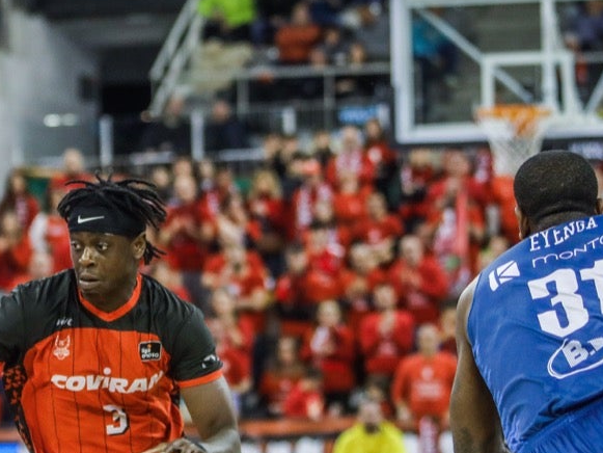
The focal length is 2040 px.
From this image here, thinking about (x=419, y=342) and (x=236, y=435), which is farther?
(x=419, y=342)

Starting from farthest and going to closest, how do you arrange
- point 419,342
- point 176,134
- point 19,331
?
point 176,134, point 419,342, point 19,331

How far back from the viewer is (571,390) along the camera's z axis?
510 cm

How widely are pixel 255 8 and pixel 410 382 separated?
804 centimetres

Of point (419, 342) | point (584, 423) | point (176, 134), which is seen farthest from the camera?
point (176, 134)

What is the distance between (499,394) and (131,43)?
25.4 metres

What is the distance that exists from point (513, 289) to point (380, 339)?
48.8 feet

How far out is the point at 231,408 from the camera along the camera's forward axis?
21.6 feet

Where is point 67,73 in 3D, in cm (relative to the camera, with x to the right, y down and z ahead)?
(-338, -222, 2956)

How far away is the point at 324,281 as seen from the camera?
20.8 metres

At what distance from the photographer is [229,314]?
2016 centimetres

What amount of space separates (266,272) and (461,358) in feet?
51.7

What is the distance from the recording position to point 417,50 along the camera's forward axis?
781 inches

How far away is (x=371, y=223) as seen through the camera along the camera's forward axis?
69.7ft

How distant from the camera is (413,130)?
19.7 meters

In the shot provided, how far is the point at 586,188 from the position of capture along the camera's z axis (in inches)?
214

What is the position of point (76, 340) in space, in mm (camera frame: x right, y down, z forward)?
(-728, 367, 6557)

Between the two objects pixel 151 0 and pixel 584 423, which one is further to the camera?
pixel 151 0

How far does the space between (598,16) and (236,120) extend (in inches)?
227

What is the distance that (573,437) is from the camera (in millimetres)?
5069

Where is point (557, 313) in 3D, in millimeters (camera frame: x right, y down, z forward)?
(650, 221, 5200)

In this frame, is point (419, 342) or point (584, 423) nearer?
point (584, 423)

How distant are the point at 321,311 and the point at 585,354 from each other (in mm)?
15186
